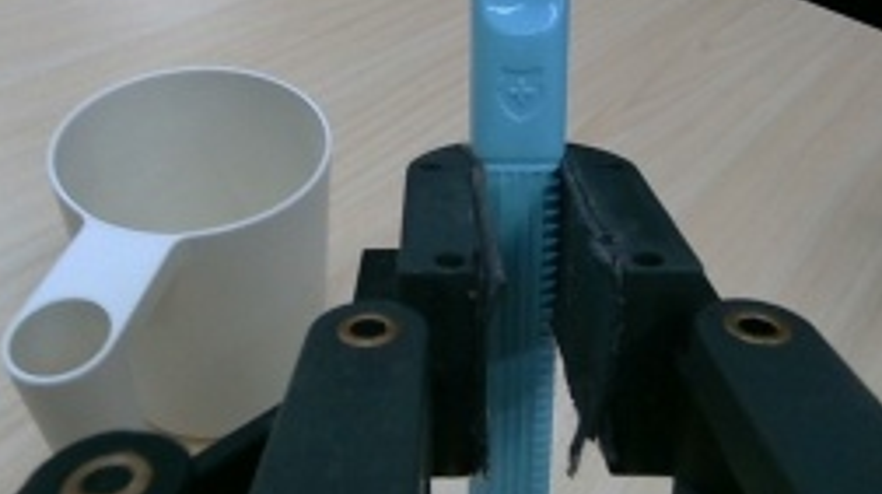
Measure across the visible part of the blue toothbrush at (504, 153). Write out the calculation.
Physical size ≈ 1.1 cm
Endpoints: (472, 153), (560, 155)
Apparent size = √((560 − 472)² + (155 − 153)²) = 88 px
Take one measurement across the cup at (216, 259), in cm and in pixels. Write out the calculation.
Physical size ≈ 7.0 cm
Endpoints: (64, 254), (323, 264)
Apparent size = √((323 − 64)² + (264 − 254)²) = 259 px
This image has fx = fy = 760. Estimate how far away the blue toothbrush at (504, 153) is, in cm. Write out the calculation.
Distance = focal length × physical size / apparent size = 760 × 1.1 / 88 = 9.5 cm
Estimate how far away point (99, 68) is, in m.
0.396
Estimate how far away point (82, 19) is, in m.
0.433
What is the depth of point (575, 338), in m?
0.088
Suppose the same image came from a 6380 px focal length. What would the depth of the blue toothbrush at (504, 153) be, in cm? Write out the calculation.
Distance = focal length × physical size / apparent size = 6380 × 1.1 / 88 = 79.8 cm
